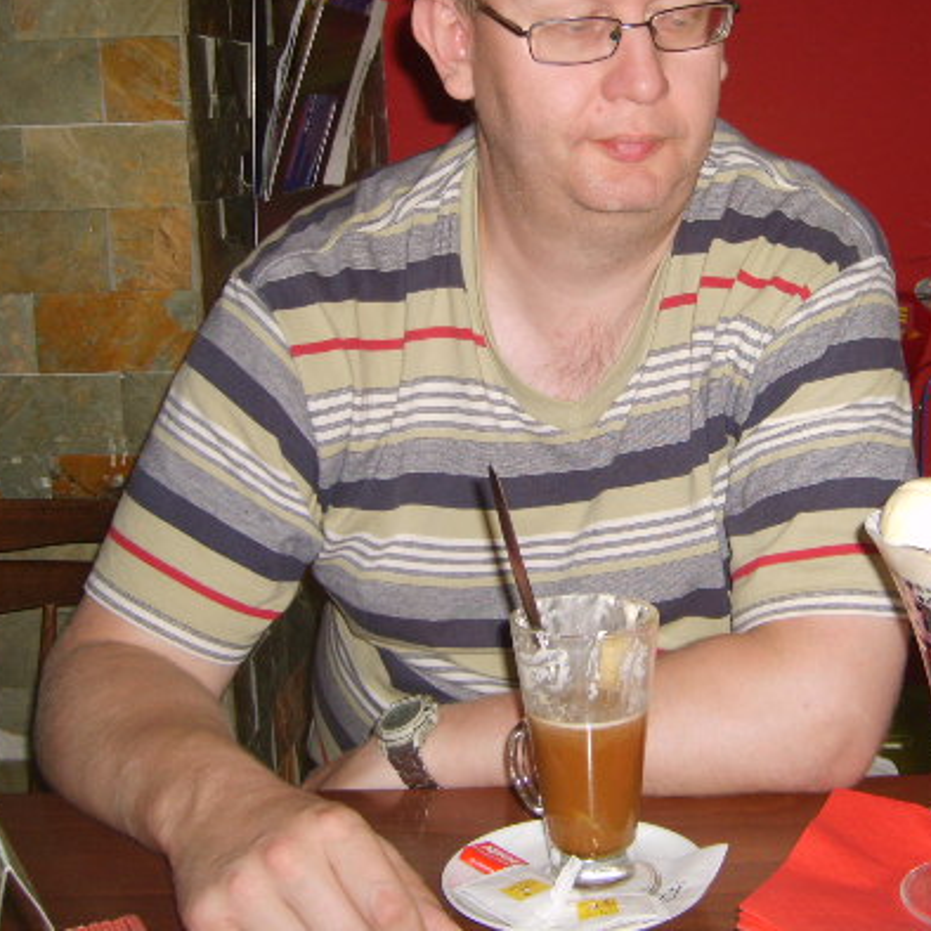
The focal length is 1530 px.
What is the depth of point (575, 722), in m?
0.764
